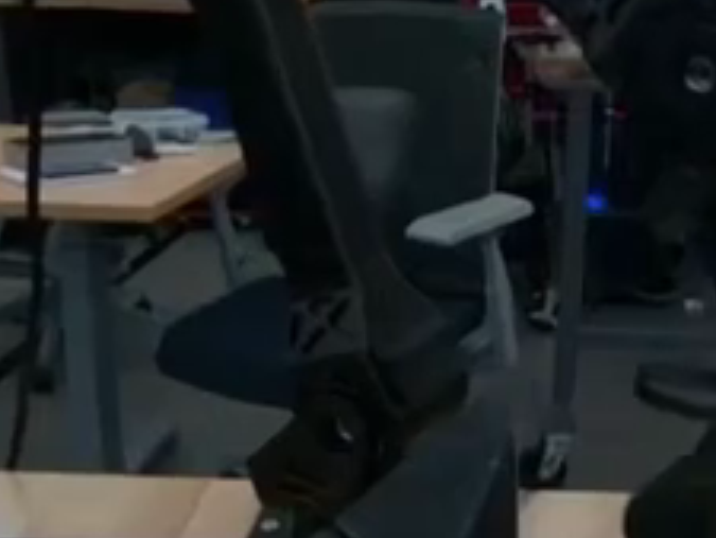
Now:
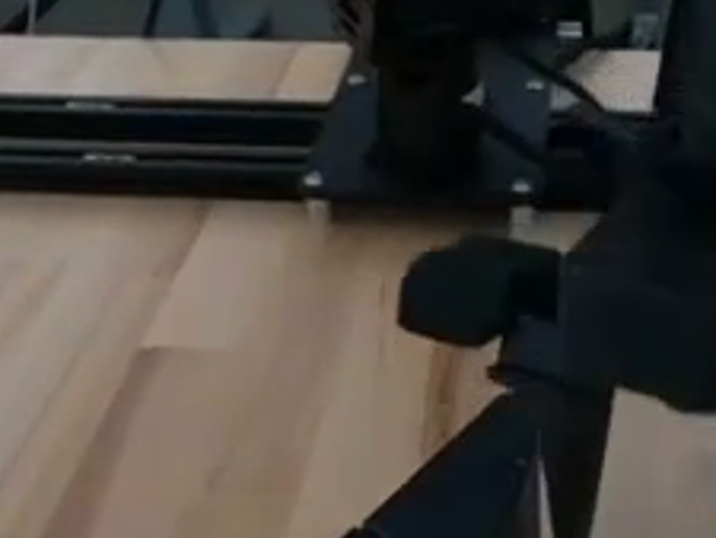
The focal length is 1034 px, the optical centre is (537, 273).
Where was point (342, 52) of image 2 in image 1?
[253, 494]
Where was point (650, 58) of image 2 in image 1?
[585, 500]
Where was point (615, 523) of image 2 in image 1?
out of view
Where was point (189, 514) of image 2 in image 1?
out of view
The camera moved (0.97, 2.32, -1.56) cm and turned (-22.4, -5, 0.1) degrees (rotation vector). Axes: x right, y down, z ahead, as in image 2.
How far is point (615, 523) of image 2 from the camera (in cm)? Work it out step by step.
Same point in image 1: out of view, so can't triangulate
Depth ≈ 39.4 cm
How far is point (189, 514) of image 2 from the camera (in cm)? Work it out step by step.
Same point in image 1: out of view, so can't triangulate
Depth ≈ 39.7 cm
